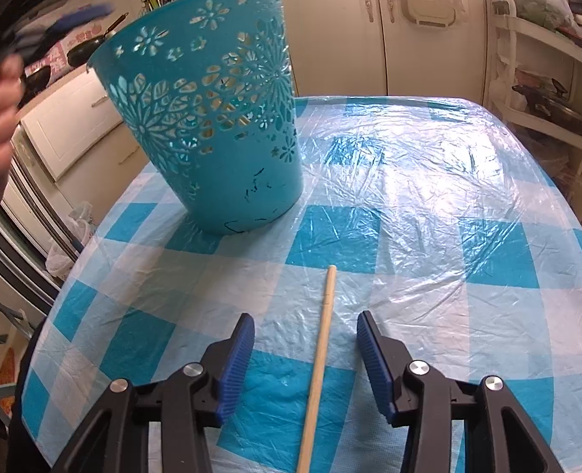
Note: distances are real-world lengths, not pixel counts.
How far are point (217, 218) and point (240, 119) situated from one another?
2.92 inches

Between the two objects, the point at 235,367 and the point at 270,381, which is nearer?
the point at 235,367

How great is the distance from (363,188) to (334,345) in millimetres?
123

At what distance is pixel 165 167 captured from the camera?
14.7 cm

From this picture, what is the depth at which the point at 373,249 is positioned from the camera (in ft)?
0.499

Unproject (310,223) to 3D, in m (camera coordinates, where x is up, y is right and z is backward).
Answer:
(0.009, 0.013, -0.179)

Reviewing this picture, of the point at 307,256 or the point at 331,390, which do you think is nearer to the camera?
the point at 331,390

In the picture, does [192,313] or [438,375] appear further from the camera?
[192,313]

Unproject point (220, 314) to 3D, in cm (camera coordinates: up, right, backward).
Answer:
(-4.5, -4.2, -14.4)

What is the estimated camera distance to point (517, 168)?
16.9cm

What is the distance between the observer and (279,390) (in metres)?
0.107

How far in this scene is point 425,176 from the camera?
0.617ft

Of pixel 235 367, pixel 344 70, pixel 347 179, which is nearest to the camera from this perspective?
pixel 235 367

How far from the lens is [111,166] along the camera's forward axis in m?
0.974

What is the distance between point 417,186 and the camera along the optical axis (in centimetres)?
18.2

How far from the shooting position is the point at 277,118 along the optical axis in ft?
0.479

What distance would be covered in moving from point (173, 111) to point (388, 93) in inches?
37.05

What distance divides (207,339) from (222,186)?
3.58 inches

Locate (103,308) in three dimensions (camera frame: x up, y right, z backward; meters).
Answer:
(-0.055, -0.156, -0.168)

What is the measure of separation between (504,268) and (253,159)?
16.7 cm

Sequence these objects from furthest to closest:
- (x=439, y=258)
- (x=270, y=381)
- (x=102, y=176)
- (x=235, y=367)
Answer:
1. (x=102, y=176)
2. (x=439, y=258)
3. (x=270, y=381)
4. (x=235, y=367)

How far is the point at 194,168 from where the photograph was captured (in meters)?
0.143

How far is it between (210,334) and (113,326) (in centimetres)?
9.0
